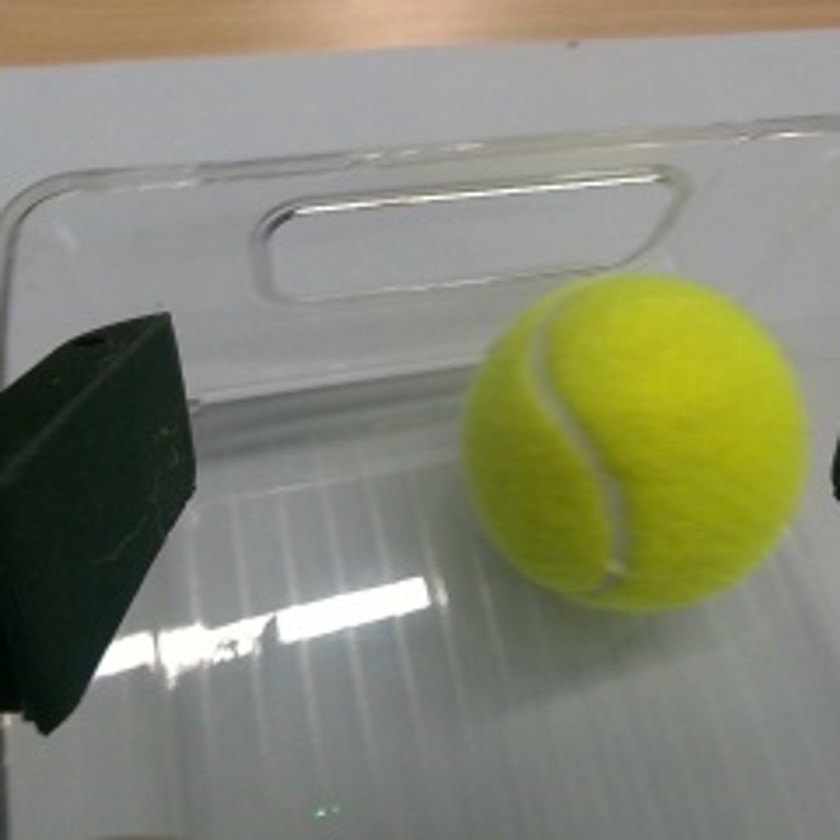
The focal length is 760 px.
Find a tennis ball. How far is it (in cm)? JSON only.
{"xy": [631, 446], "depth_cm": 12.2}
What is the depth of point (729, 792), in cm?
16.2
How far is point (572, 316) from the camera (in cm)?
13.3
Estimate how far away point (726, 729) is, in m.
0.168
